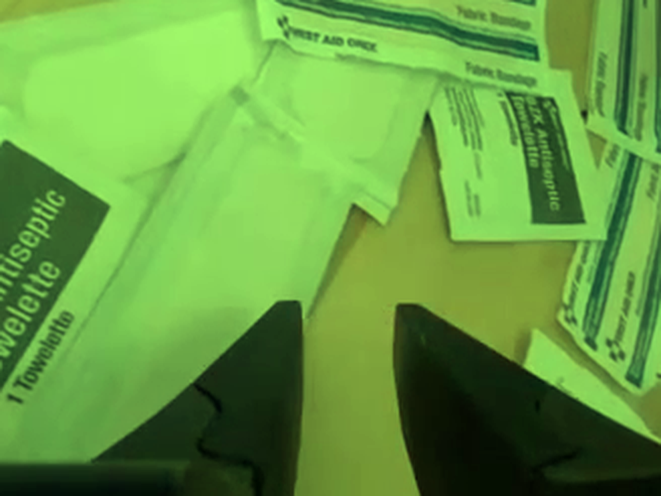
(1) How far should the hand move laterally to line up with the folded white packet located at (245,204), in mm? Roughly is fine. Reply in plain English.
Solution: About 19 mm to the left.
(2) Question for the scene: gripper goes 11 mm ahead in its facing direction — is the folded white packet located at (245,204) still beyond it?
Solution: Yes.
